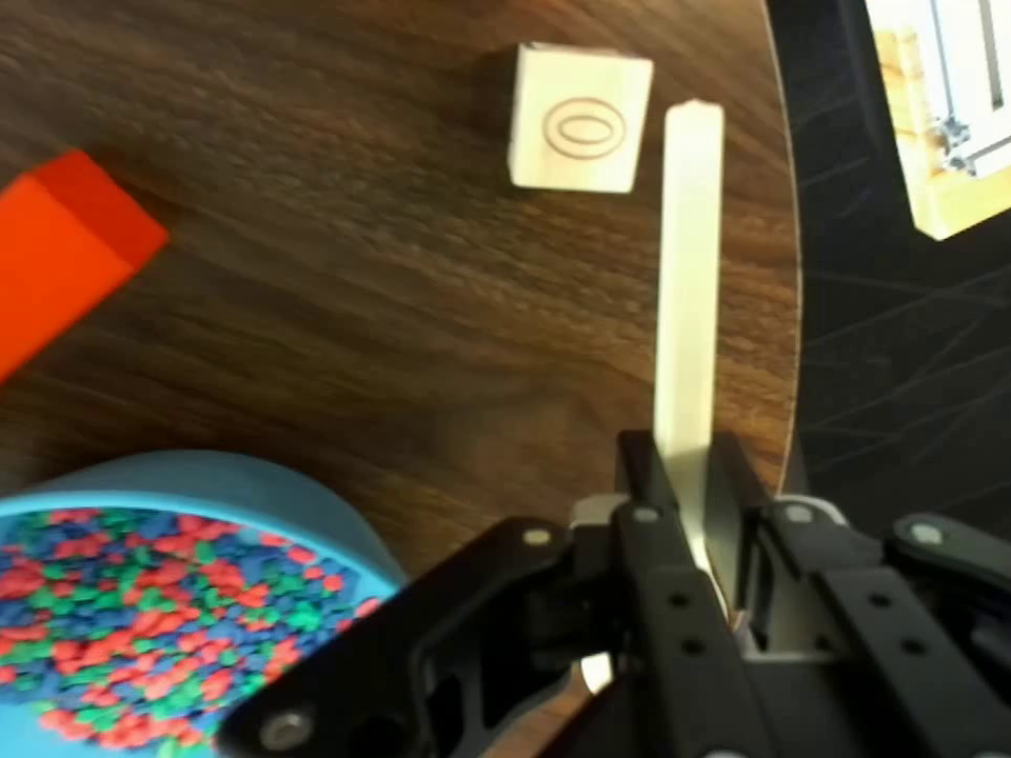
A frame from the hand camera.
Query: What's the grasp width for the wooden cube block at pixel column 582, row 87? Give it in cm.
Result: 3.1
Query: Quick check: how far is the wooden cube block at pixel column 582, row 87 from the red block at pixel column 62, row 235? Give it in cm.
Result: 12.3
